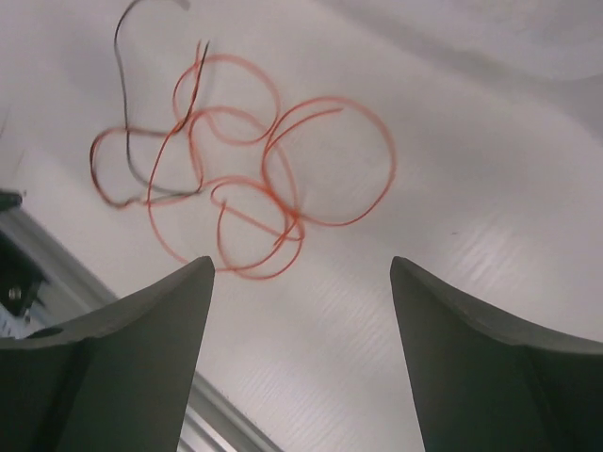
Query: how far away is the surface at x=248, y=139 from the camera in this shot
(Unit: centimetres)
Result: About 32.6 centimeters from the camera.
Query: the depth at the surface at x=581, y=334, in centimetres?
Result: Around 25.6 centimeters.
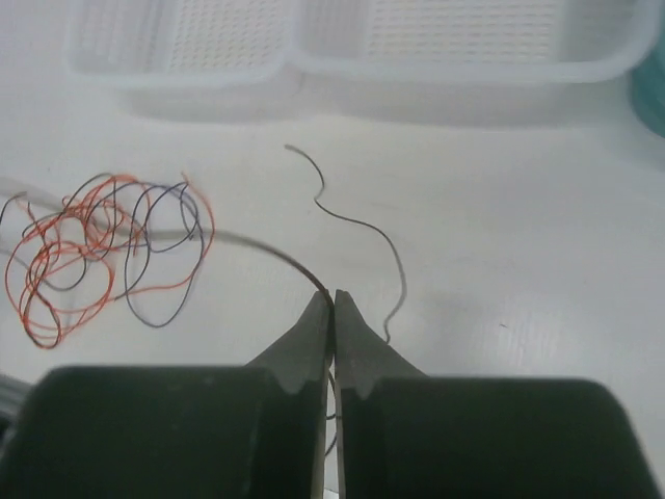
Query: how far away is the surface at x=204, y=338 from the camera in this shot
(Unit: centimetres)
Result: About 43.7 centimeters from the camera.
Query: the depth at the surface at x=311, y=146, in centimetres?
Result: Around 43.2 centimeters.
